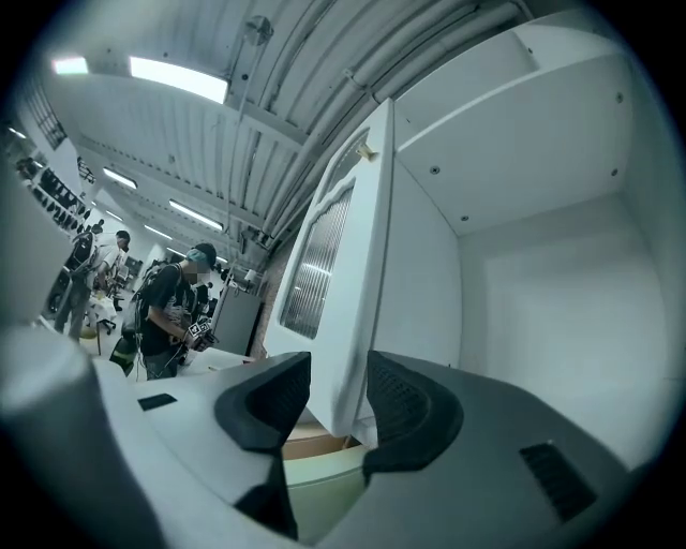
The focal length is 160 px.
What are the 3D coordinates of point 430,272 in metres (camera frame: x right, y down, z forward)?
(0.115, 0.004, 0.197)

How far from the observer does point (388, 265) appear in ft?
0.476

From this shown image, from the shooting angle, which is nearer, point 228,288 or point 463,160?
point 463,160

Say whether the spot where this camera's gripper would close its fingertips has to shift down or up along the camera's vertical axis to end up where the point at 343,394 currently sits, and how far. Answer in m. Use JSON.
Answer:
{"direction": "down", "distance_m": 0.036}

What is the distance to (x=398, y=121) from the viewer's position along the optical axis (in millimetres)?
279

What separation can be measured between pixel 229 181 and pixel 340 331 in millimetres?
2870

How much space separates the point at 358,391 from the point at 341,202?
0.278 metres

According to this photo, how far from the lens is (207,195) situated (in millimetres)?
2250

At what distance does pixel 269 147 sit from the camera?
144.7 cm

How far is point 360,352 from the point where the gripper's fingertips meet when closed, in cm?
2.3

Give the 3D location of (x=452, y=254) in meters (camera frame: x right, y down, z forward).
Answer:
(0.211, -0.029, 0.276)

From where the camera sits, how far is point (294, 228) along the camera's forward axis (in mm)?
2407

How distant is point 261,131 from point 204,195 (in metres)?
2.063

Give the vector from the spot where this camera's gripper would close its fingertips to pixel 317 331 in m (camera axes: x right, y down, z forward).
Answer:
(-0.018, 0.010, 0.049)

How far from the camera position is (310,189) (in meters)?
1.513

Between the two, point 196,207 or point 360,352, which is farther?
point 196,207

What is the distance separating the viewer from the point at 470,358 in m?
0.220

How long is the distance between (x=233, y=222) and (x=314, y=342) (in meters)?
3.758

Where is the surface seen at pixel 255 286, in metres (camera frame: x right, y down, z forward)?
(-1.513, 0.302, 2.621)

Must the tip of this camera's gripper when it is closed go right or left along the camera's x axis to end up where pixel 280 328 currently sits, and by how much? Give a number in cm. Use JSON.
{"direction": "left", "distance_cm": 9.9}

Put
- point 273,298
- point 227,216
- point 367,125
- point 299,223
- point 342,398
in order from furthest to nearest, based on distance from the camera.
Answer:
point 227,216 > point 299,223 > point 273,298 > point 367,125 > point 342,398

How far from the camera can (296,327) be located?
0.747 ft

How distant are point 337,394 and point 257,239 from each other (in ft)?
10.469

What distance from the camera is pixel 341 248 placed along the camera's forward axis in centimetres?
18.3

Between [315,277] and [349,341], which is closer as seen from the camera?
[349,341]

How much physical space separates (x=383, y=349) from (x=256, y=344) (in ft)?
6.991

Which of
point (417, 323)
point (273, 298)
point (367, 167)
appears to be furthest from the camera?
point (273, 298)
